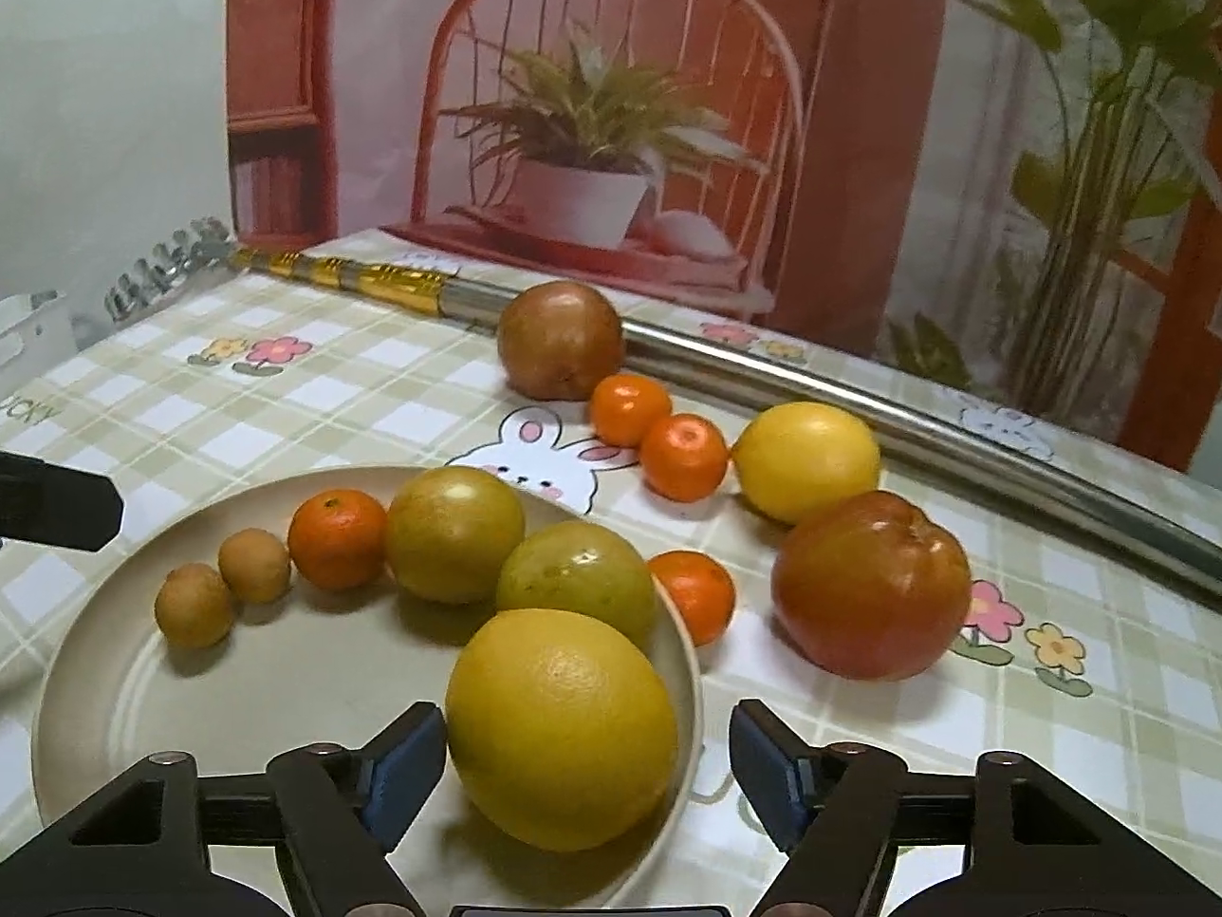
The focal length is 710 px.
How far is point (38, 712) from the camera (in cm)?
15.8
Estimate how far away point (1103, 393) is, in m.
0.57
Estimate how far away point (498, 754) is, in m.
0.14
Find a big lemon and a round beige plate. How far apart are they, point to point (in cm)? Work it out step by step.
Big lemon: pixel (562, 717), depth ≈ 13.8 cm
Round beige plate: pixel (314, 665), depth ≈ 21.4 cm
Difference across the image ≈ 8.3 cm
Depth difference = 21.4 − 13.8 = 7.6 cm
Straight-line distance = √(difference across the image² + depth difference²) = √(8.3² + 7.6²) = 11.3 cm
